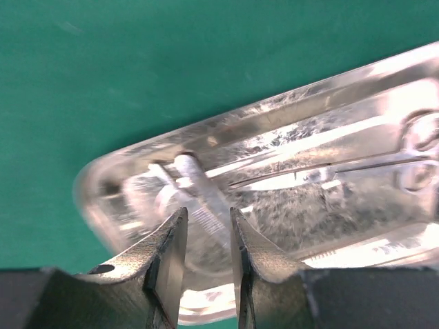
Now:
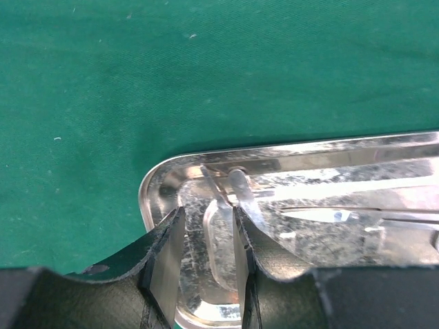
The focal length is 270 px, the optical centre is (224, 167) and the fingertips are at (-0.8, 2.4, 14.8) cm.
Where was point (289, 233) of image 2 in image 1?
[246, 208]
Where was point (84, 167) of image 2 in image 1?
[20, 188]
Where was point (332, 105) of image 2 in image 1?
[241, 66]
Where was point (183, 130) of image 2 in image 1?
[101, 127]
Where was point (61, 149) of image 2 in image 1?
out of view
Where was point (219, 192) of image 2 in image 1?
[168, 180]
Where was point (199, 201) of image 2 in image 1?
[149, 192]
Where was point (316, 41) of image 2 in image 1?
out of view
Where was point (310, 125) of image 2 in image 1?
[226, 93]
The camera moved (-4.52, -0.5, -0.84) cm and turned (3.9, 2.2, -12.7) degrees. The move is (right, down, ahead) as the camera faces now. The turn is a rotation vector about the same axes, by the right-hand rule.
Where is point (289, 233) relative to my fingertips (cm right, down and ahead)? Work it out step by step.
Same point in image 1: (246, 208)
Lens distortion: small
Without the rotation = (246, 208) rotated by (-3.9, -2.2, 12.7) degrees = (224, 230)
Shift in x = 224 − 289 = -65 px
Pixels from centre = 224 − 224 = 0 px
Depth = (focal length × move right − pixels from centre × move ahead) / shift = (270 × (-4.52) − 0 × (-0.84)) / (-65) = (-1220.4 − 0) / (-65) = -1220.4 / (-65) = 18.8 cm
Right of the camera = (x − centre x) × depth / focal length = (289 − 224) × 18.8 / 270 = 4.5 cm
Down from the camera = (y − centre y) × depth / focal length = (233 − 167) × 18.8 / 270 = 4.6 cm
From the fingertips = (right, down, depth) − fingertips = (4.5, 4.6, 18.8) − (-0.8, 2.4, 14.8) = (5.3, 2.2, 4.0) cm
Between the fingers? no
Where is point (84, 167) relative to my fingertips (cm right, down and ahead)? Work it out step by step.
Same point in image 1: (20, 188)
Lens distortion: small
Without the rotation = (20, 188) rotated by (-3.9, -2.2, 12.7) degrees = (1, 159)
Shift in x = 1 − 84 = -83 px
Pixels from centre = 1 − 224 = -223 px
Depth = (focal length × move right − pixels from centre × move ahead) / shift = (270 × (-4.52) − (-223) × (-0.84)) / (-83) = (-1220.4 − 187.32) / (-83) = -1407.72 / (-83) = 17.0 cm
Right of the camera = (x − centre x) × depth / focal length = (84 − 224) × 17.0 / 270 = -8.8 cm
Down from the camera = (y − centre y) × depth / focal length = (167 − 167) × 17.0 / 270 = 0.0 cm
From the fingertips = (right, down, depth) − fingertips = (-8.8, 0.0, 17.0) − (-0.8, 2.4, 14.8) = (-8.0, -2.4, 2.2) cm
Between the fingers? no
